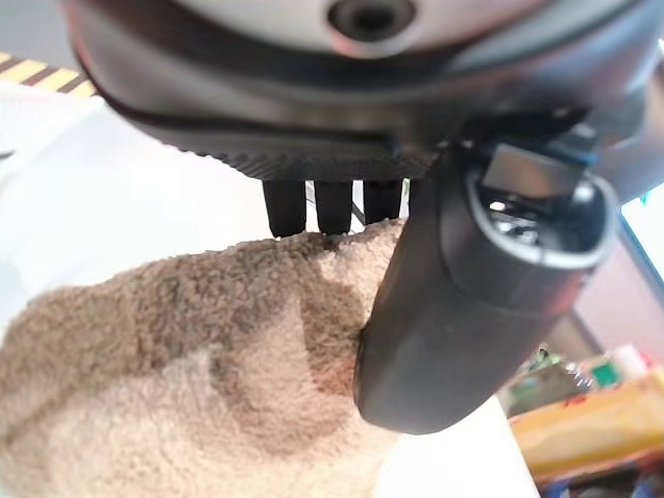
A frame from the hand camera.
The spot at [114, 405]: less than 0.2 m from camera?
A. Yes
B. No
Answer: A
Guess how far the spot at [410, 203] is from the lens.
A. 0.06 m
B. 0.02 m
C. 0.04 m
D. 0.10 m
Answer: D
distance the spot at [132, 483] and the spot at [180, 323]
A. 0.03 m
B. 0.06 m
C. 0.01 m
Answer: B
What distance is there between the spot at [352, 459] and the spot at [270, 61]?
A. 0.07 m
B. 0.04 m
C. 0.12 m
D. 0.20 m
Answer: C
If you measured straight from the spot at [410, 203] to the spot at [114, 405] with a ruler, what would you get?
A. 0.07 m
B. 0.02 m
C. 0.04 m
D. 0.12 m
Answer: D
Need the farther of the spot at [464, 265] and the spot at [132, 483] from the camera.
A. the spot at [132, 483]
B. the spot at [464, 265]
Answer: A
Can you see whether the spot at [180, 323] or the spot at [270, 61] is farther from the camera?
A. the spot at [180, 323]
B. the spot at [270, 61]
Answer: A
